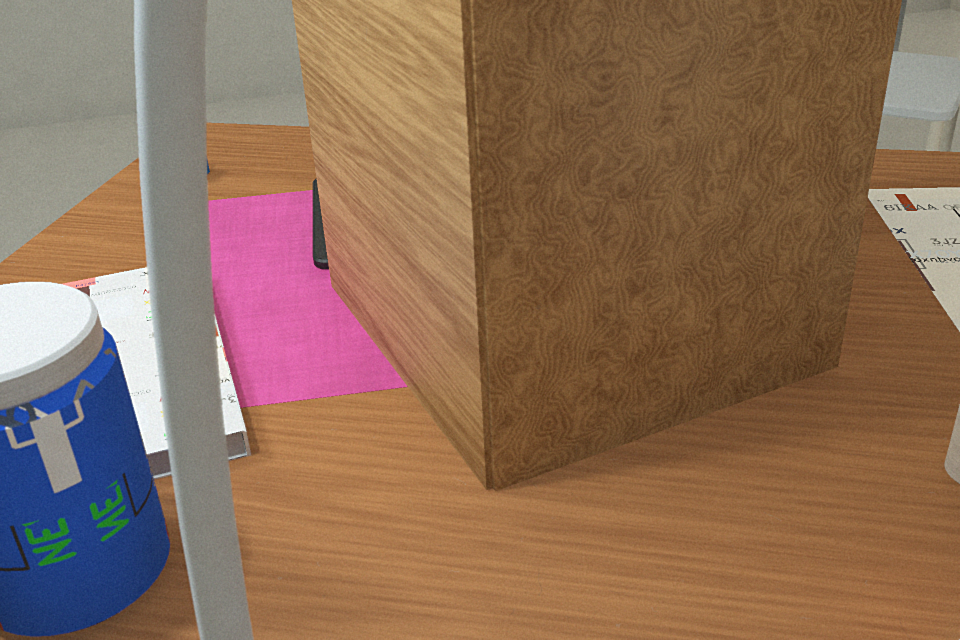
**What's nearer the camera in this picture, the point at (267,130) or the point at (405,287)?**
The point at (405,287).

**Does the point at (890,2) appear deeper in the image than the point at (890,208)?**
Nope.

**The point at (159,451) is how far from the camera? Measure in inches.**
19.8 inches.

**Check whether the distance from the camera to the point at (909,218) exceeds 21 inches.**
Yep.

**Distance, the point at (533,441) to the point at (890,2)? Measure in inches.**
10.4 inches.

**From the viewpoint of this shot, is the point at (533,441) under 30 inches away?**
Yep.

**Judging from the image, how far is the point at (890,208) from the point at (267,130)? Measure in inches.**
21.7 inches.

